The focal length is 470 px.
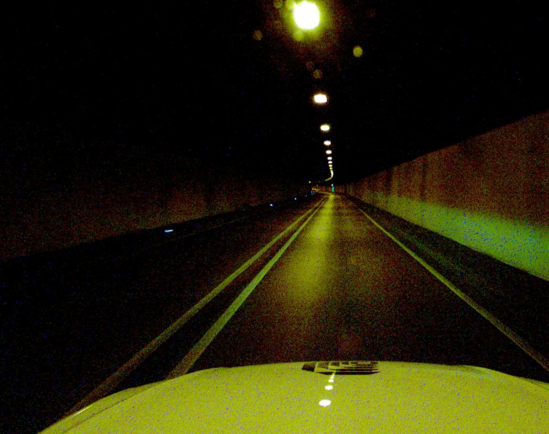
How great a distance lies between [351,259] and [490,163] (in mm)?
3621

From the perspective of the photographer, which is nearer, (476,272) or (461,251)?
(476,272)

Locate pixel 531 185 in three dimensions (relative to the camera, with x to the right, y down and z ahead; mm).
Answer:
(4181, -491, 7076)

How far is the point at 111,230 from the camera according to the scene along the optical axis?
13948 mm

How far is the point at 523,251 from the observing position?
7453mm

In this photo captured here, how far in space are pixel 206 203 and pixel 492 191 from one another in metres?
16.4

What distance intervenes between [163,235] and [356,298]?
32.3 feet

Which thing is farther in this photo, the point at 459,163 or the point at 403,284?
the point at 459,163

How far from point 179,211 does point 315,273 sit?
11.8m

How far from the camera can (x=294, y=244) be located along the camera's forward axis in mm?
13626

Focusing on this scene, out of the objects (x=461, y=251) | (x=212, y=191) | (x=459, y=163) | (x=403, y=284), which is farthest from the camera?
(x=212, y=191)

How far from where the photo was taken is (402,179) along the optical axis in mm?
21748

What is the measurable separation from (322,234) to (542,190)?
9891mm

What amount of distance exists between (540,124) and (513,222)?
6.30ft

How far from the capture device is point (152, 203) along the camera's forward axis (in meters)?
16.8

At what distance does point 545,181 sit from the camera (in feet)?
21.6

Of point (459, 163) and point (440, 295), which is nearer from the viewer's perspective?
point (440, 295)

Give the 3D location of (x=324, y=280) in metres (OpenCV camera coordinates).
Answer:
(0.88, 1.07, 8.04)

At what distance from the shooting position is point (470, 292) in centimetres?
674

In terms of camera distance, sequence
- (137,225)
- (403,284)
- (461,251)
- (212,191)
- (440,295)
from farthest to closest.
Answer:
(212,191), (137,225), (461,251), (403,284), (440,295)

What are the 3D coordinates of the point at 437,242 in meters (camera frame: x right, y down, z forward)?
(4.40, 0.68, 12.13)

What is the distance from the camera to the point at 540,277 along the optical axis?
6.84 m

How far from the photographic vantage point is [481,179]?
972cm
